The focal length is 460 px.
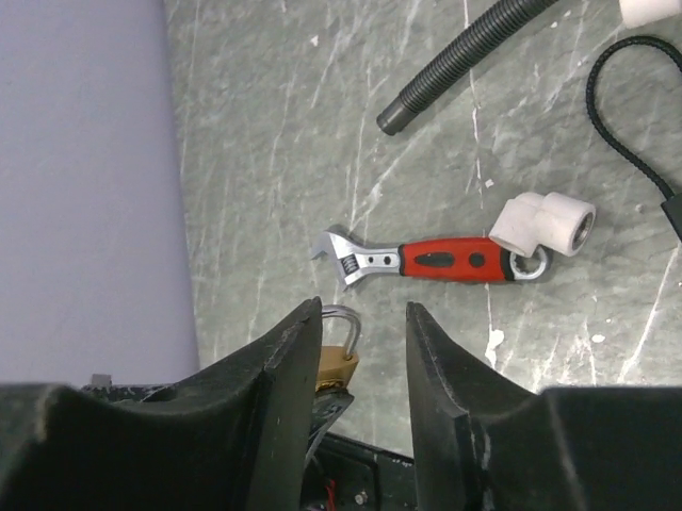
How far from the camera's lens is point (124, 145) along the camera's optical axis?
0.700 meters

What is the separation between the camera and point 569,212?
0.289m

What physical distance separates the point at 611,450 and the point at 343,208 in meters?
0.460

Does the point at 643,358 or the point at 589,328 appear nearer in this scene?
the point at 643,358

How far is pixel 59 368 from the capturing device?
630 millimetres

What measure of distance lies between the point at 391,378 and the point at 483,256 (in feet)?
0.555

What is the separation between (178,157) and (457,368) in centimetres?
71.8

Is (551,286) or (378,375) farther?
(378,375)

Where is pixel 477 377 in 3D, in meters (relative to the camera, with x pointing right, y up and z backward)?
(0.025, -0.022, -0.083)

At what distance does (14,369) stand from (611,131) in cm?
69.2

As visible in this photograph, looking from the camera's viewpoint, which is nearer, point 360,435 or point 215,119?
point 360,435

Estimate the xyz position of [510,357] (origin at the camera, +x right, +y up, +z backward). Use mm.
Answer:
(138, -82, -364)

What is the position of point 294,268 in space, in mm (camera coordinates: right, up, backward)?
(-53, -16, -550)

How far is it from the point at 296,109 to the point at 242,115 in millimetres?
108

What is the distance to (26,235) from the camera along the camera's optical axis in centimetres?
61.2

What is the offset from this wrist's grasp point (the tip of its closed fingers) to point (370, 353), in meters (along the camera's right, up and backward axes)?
(0.024, -0.083, -0.327)

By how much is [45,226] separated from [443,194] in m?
0.524

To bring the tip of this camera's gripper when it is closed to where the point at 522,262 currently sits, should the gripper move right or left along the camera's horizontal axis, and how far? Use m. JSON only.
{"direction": "right", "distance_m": 0.134}

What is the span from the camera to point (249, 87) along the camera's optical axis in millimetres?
583

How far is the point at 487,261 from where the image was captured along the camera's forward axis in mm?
356

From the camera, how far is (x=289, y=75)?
1.732ft

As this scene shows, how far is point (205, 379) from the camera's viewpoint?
0.282 ft

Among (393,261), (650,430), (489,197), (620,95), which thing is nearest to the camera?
(650,430)

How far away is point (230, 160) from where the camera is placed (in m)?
0.626

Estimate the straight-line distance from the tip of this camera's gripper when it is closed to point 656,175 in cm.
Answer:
23.8

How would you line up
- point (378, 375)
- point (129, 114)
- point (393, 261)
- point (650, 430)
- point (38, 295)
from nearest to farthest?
point (650, 430), point (393, 261), point (378, 375), point (38, 295), point (129, 114)

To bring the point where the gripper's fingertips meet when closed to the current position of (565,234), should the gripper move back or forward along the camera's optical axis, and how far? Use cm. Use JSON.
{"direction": "forward", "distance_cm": 14.0}
